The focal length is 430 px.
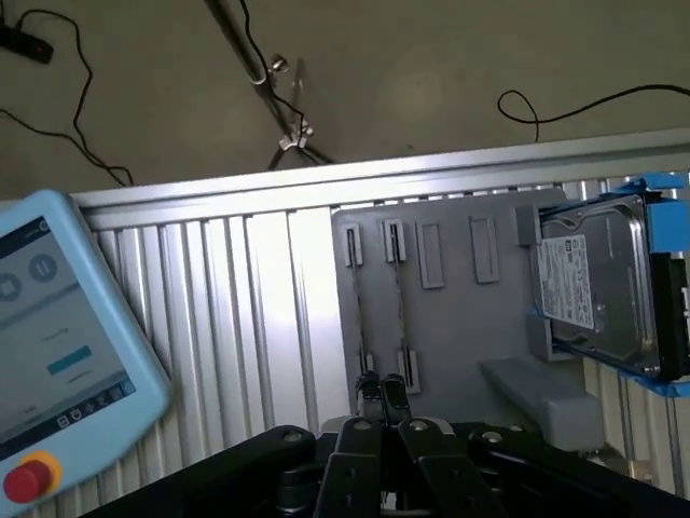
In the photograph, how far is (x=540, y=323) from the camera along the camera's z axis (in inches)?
13.21

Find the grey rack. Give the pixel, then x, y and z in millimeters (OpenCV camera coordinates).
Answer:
(464, 323), at (103, 51, 365)

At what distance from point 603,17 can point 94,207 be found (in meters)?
1.446

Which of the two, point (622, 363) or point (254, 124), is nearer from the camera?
point (622, 363)

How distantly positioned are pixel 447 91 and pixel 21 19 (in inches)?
50.70

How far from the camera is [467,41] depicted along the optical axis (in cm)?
122.5

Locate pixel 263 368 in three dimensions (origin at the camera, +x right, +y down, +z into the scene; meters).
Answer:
(-0.073, 0.094, 0.382)

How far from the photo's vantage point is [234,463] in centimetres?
9.1

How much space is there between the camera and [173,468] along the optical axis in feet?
1.245

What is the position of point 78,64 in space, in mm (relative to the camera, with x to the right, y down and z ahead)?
(-794, -595, 1251)

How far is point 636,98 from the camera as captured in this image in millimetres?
1206

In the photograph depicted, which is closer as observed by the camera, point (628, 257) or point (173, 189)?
point (628, 257)

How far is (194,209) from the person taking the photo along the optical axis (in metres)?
0.380

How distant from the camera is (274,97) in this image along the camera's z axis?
61.4cm

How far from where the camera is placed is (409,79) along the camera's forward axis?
4.018 ft

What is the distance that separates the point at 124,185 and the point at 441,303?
45.88 inches

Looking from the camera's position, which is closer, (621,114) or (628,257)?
(628,257)

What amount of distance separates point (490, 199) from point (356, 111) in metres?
0.945
